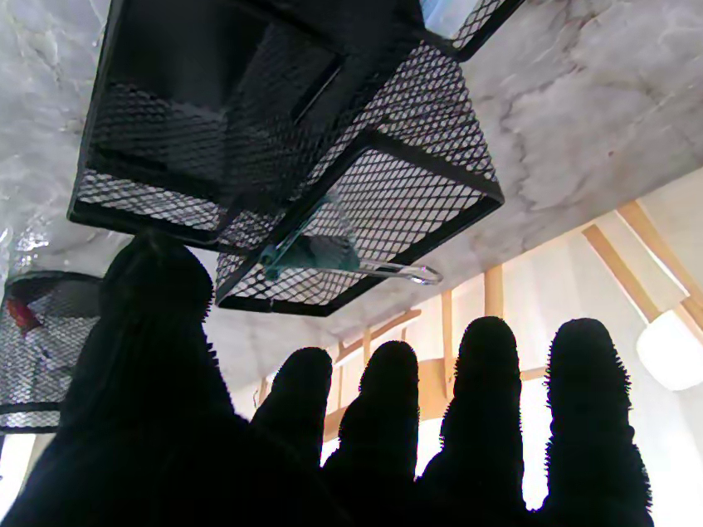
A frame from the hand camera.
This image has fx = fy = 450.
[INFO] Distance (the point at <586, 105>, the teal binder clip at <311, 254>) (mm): 182
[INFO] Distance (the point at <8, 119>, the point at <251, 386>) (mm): 532
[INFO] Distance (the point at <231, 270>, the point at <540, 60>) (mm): 169
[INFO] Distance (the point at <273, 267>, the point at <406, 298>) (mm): 297
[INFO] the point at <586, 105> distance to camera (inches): 9.4
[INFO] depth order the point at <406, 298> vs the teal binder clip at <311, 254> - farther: point at <406, 298>
